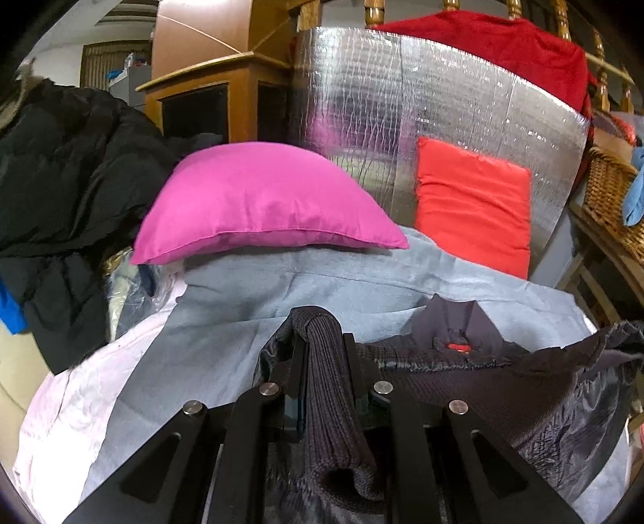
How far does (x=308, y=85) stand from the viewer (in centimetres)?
60.6

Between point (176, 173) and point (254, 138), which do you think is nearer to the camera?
point (176, 173)

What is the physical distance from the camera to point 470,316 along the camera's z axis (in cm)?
36.5

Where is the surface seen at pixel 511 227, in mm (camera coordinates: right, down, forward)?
(556, -144, 551)

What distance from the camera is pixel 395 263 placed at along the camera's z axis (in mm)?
425

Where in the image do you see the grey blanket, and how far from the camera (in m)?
(225,322), 0.368 m

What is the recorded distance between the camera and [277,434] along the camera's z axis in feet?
0.227

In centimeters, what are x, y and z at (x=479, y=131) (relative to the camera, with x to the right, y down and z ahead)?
(49.7, -45.2, 55.2)

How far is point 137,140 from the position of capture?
1.043 feet

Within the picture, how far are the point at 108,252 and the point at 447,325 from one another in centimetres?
61.4

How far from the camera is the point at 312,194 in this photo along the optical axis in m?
0.333

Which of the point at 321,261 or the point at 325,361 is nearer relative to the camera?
the point at 325,361

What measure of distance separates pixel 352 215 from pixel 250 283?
7.89 inches

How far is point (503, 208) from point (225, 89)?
84.0 centimetres

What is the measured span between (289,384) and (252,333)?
0.284 meters

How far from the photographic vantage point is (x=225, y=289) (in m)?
0.407

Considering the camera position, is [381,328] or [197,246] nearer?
[197,246]

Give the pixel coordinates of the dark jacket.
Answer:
(463, 387)

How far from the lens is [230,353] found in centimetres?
32.3
